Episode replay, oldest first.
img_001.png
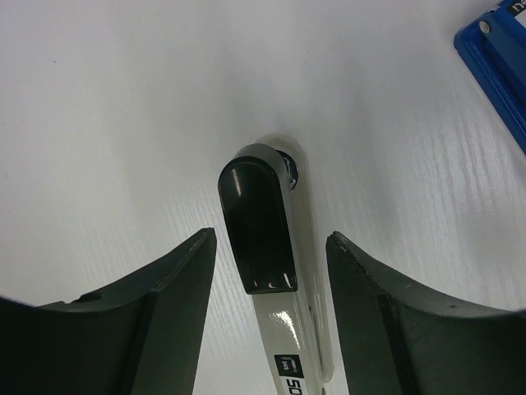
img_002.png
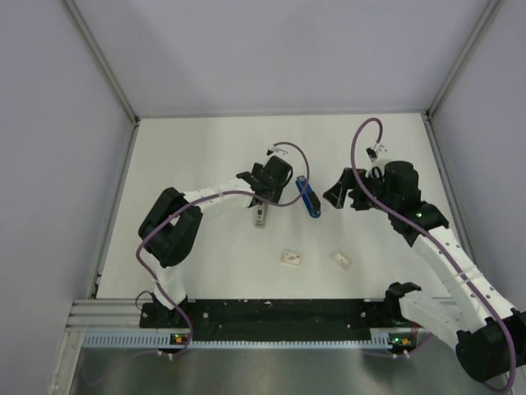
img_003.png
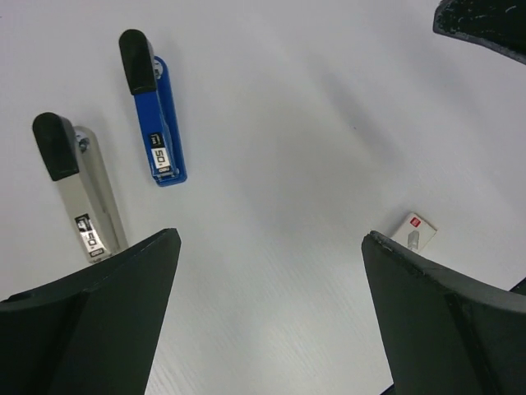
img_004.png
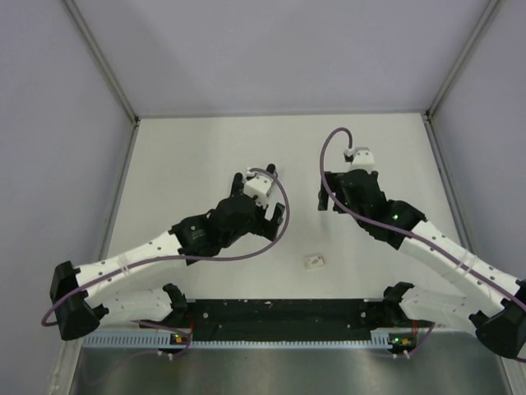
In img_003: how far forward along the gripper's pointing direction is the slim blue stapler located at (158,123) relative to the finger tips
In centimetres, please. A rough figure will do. 17 cm.
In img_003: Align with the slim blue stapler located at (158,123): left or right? Left.
